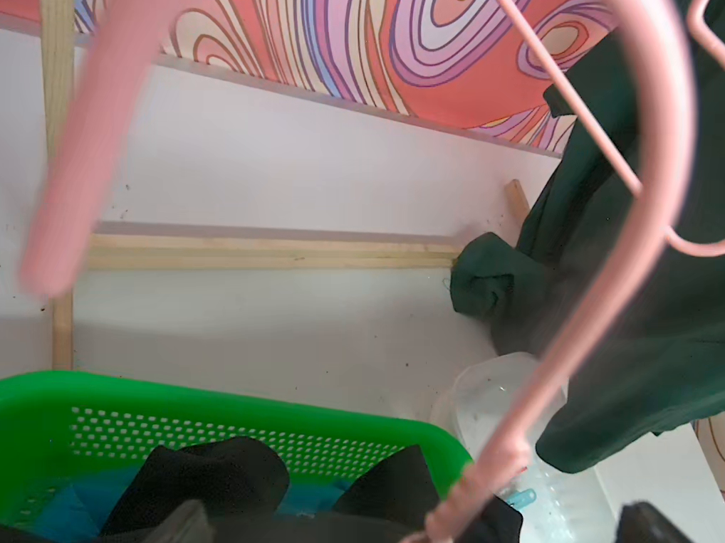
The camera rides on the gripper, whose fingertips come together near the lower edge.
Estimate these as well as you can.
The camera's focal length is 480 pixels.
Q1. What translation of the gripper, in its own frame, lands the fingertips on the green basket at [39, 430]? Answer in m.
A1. You'd move 0.226 m left, 0.131 m down and 0.153 m forward.

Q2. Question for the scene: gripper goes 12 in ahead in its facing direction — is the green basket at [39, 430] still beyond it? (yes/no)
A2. no

